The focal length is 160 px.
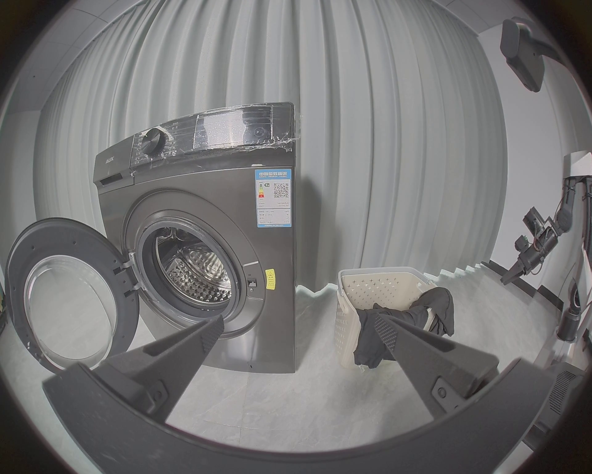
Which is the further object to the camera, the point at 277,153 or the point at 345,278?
the point at 345,278

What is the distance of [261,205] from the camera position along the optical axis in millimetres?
299

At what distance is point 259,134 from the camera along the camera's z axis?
0.249 metres

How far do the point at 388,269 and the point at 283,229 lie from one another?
22.40 inches

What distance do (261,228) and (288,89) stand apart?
30.85 inches

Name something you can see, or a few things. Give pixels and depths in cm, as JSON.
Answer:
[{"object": "drum", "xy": [195, 271], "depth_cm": 62.4}]

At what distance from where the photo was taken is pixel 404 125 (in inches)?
28.82

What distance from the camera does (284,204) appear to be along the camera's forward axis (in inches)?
11.81

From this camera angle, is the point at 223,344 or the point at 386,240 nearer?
the point at 223,344

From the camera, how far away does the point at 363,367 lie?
1.708 feet

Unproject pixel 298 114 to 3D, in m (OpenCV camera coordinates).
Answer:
(0.014, -0.642, 0.716)

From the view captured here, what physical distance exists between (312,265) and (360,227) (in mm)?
362

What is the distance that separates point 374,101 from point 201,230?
1044mm

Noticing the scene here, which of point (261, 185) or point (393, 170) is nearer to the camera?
point (261, 185)

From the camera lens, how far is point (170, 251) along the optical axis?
56.8cm

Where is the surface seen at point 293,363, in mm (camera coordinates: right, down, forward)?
(-9, 456, 483)

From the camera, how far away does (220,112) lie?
0.240 metres

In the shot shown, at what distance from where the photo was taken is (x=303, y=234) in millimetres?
930
